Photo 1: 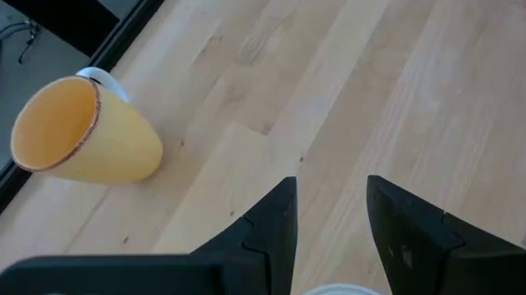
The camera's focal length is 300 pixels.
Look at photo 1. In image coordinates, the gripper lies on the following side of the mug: right.
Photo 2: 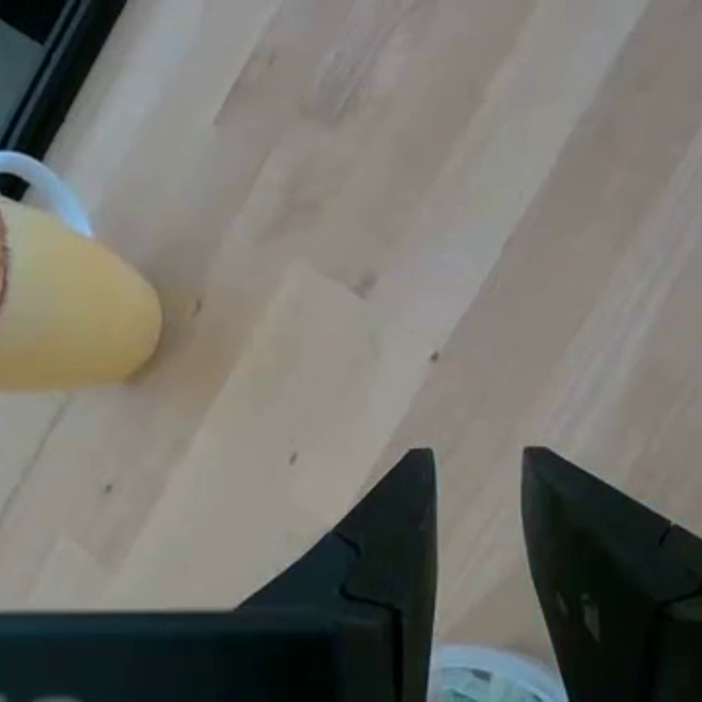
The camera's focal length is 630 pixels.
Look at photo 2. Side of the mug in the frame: left.
